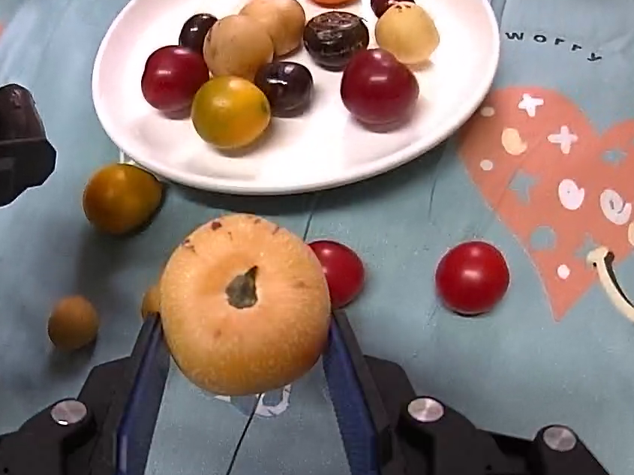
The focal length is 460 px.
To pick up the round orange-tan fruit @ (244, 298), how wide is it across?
The round orange-tan fruit @ (244, 298): about 41 mm.

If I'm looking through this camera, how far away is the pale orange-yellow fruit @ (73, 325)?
It's 211 mm away.

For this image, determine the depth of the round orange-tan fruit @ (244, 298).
It's about 106 mm away.

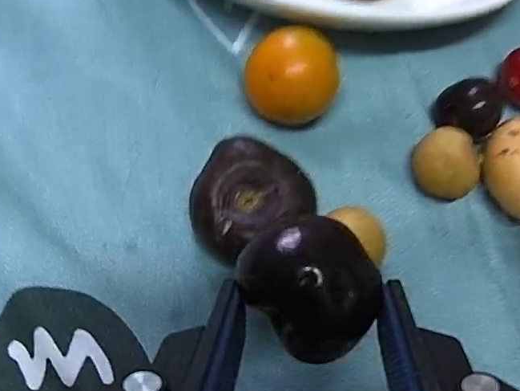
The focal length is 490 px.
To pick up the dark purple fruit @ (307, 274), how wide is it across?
The dark purple fruit @ (307, 274): about 28 mm.

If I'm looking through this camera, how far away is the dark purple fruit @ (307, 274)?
It's 108 mm away.

